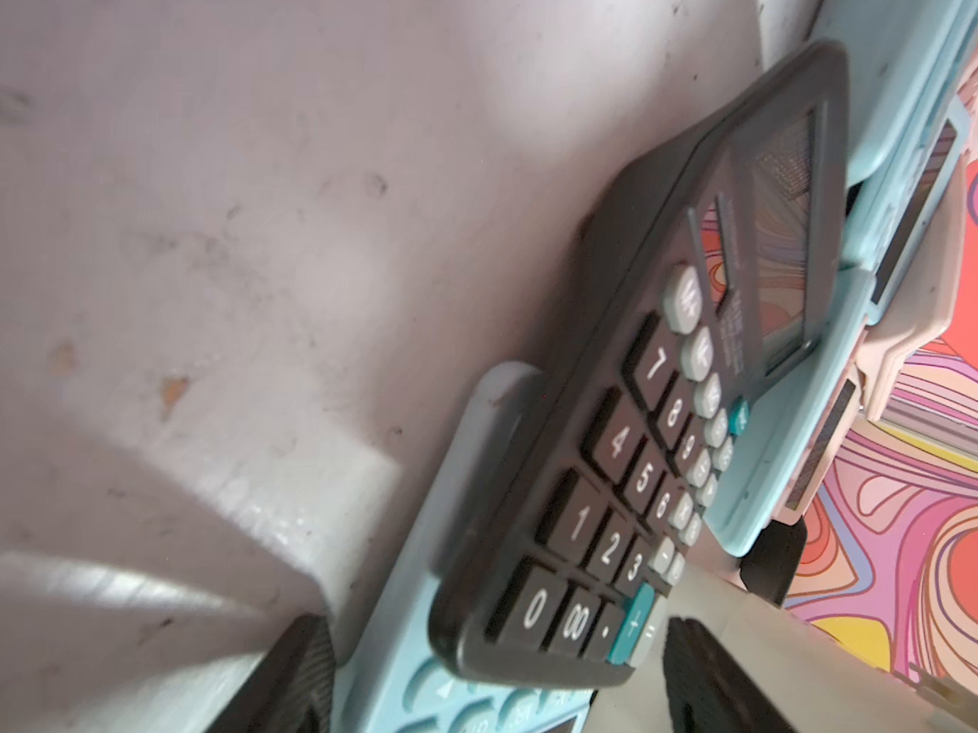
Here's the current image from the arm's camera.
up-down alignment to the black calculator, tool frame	6.6 cm up.
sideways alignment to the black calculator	3.8 cm right.
